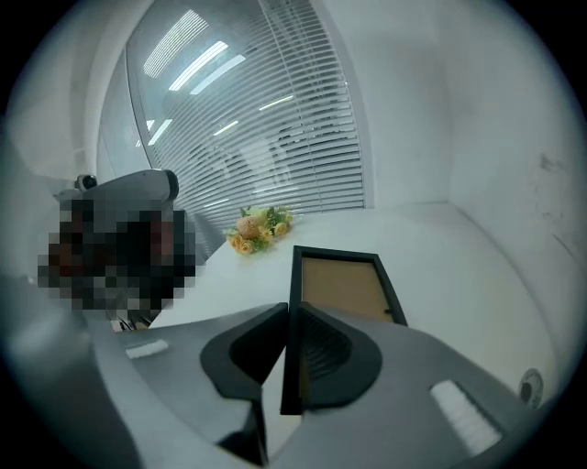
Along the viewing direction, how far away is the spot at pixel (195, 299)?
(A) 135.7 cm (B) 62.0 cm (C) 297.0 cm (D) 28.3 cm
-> (D)
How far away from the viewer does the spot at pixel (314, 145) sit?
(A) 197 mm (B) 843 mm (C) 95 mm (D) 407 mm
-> (D)
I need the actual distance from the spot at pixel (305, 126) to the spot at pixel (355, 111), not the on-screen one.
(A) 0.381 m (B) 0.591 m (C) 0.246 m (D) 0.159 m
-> (D)
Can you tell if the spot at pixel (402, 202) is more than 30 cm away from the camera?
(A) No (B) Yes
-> (B)
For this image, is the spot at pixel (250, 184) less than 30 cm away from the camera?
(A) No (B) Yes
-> (A)
